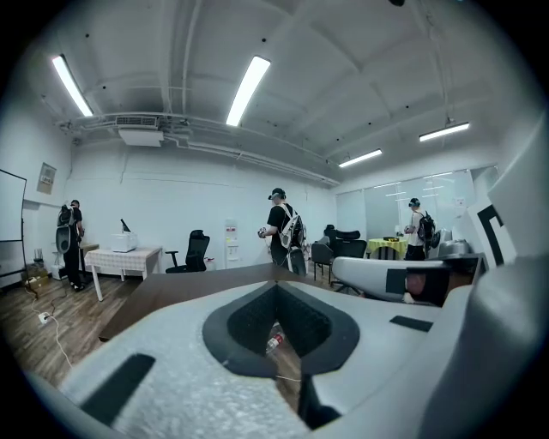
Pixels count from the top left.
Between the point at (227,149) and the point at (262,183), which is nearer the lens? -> The point at (227,149)
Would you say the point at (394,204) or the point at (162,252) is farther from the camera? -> The point at (394,204)
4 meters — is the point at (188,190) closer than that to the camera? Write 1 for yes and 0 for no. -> 1
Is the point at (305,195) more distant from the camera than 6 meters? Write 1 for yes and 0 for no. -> 0
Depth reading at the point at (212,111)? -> Approx. 2.17 meters
